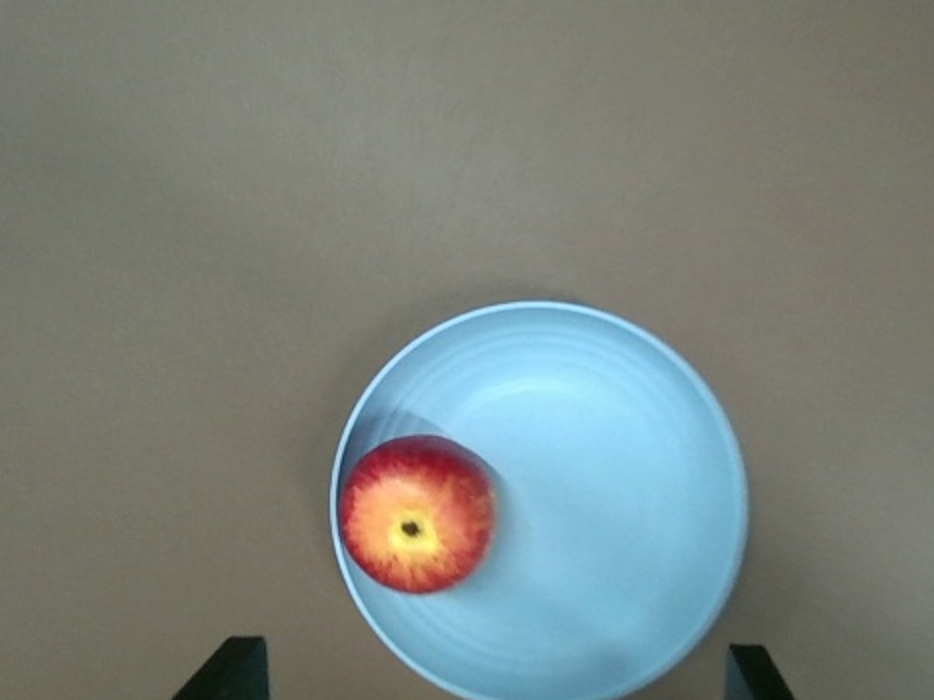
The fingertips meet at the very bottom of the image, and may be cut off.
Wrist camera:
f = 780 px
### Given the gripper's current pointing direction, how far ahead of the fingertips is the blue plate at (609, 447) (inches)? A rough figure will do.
About 9 in.

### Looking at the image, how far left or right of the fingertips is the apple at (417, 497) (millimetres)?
That's 46 mm to the left.

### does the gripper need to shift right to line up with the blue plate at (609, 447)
yes

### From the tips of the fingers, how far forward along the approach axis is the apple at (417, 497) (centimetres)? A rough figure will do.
17 cm or so.

